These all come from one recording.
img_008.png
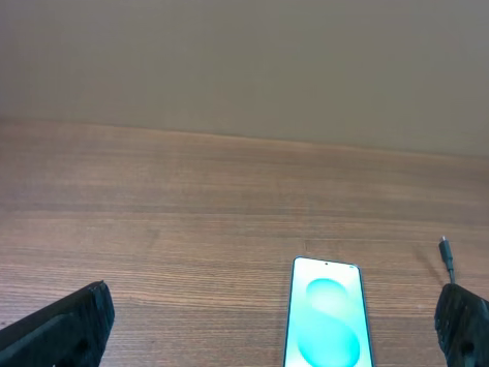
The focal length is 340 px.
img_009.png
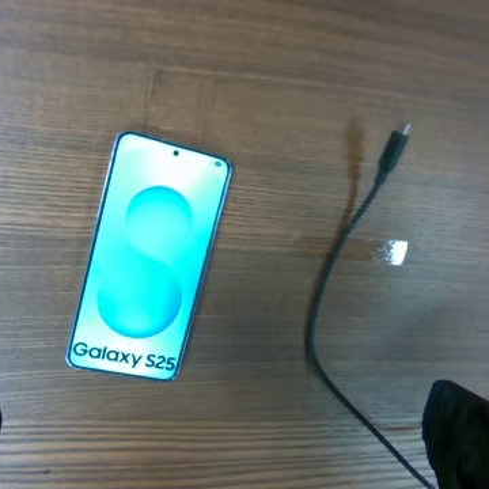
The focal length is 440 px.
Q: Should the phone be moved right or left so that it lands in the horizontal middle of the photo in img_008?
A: Left
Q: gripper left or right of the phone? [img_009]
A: Right
